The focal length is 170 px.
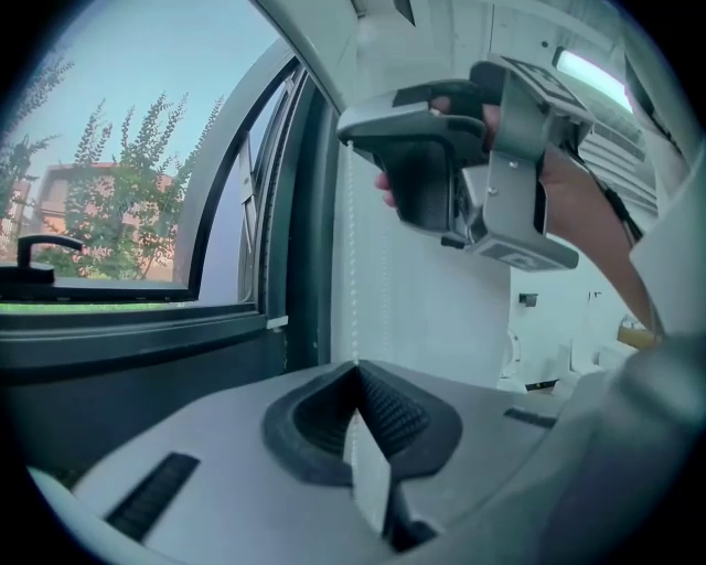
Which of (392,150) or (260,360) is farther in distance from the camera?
(260,360)

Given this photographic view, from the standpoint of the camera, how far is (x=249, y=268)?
220mm

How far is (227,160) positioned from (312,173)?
208mm

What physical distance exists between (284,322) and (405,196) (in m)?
0.18

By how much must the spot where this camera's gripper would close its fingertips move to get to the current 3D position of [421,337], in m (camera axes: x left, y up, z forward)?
(-0.075, -0.014, 0.077)

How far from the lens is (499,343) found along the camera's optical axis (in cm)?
15.0

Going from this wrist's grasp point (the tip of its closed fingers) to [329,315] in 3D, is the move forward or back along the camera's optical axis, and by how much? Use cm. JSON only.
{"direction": "forward", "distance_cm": 11.3}

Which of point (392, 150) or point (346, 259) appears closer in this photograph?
point (392, 150)

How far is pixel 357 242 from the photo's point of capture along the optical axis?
22.1 centimetres

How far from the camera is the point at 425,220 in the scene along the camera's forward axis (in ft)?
0.39

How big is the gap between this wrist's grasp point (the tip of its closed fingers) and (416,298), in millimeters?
111

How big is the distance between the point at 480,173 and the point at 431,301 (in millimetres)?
146

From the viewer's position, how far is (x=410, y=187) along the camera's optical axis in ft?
0.37

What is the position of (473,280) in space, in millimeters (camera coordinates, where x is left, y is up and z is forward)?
(-139, 0, 167)

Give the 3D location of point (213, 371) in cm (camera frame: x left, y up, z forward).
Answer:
(13.0, -8.4, 11.6)

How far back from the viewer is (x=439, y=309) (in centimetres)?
18.1

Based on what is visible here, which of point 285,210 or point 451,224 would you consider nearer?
point 451,224

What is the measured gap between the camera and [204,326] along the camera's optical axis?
10.3cm

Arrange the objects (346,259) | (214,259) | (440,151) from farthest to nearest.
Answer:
(214,259) > (346,259) > (440,151)

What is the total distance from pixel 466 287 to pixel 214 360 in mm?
272

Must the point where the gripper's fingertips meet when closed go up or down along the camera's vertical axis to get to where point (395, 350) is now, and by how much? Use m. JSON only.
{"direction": "down", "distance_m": 0.034}

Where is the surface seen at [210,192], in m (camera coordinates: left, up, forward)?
(0.268, 0.167, 0.232)

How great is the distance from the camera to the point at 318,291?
198 millimetres

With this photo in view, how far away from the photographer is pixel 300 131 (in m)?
0.19

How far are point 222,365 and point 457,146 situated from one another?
263 millimetres

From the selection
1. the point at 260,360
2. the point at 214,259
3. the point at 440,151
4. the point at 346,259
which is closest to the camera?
the point at 440,151

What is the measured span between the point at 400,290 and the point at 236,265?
0.27 m
